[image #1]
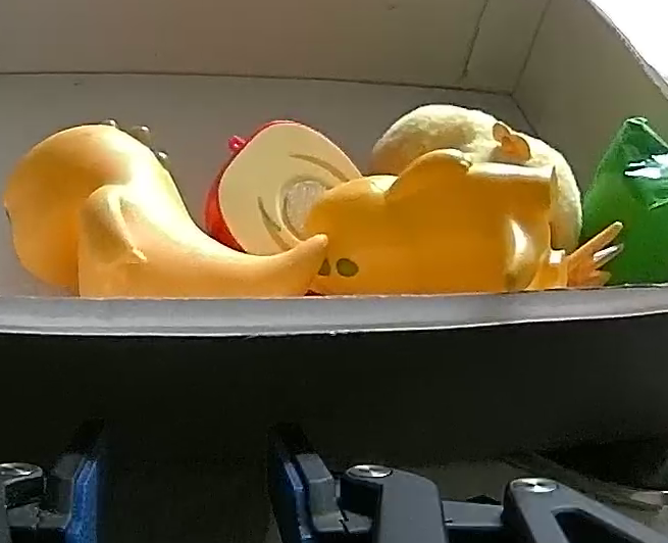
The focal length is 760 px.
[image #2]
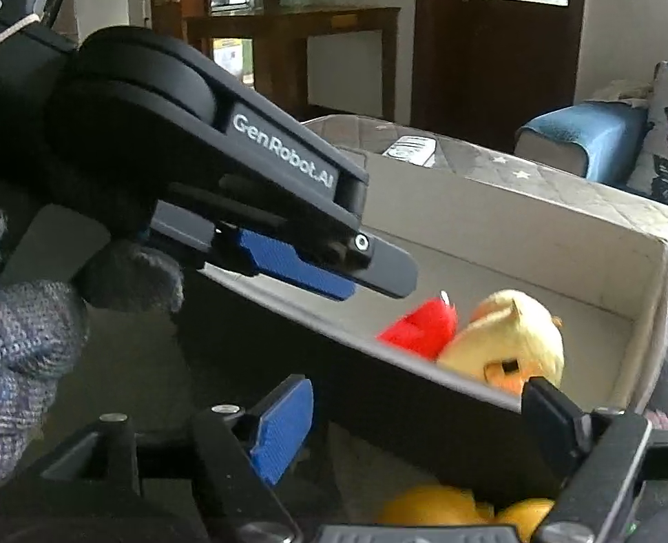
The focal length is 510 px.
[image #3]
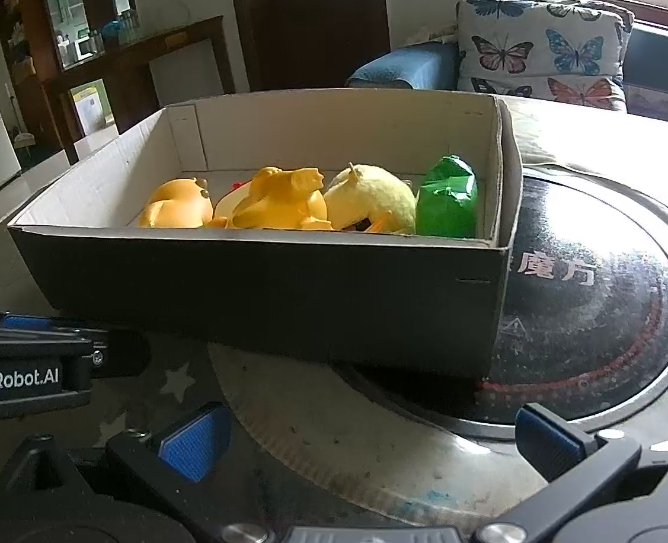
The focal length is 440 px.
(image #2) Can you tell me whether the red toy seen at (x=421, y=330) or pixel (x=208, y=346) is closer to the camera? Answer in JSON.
{"result": "red toy seen at (x=421, y=330)"}
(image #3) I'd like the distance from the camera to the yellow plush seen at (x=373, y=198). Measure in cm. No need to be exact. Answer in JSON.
{"result_cm": 20}
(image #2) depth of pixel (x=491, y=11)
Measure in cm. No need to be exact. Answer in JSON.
{"result_cm": 212}
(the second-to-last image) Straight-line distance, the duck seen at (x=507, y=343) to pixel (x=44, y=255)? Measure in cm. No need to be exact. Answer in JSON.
{"result_cm": 20}
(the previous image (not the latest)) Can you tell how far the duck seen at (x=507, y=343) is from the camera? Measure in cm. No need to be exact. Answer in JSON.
{"result_cm": 23}
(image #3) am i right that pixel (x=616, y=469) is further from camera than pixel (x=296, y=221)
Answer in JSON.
{"result": false}
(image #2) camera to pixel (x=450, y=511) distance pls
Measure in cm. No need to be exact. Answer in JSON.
{"result_cm": 16}
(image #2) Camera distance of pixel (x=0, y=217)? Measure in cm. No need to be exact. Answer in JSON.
{"result_cm": 11}
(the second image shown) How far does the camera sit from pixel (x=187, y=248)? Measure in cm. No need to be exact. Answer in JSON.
{"result_cm": 19}
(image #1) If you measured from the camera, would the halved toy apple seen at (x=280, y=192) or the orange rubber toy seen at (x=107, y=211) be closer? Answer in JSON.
{"result": "orange rubber toy"}
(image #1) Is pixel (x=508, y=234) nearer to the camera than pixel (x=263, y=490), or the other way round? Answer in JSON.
{"result": "pixel (x=508, y=234)"}
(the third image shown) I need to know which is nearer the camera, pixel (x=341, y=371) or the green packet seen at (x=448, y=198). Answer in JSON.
{"result": "green packet seen at (x=448, y=198)"}
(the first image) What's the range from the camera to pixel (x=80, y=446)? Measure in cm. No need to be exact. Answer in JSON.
{"result_cm": 12}
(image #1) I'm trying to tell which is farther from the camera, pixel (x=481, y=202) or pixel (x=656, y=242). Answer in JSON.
{"result": "pixel (x=656, y=242)"}
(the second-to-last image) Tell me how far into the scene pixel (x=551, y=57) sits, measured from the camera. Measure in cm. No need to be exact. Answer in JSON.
{"result_cm": 197}
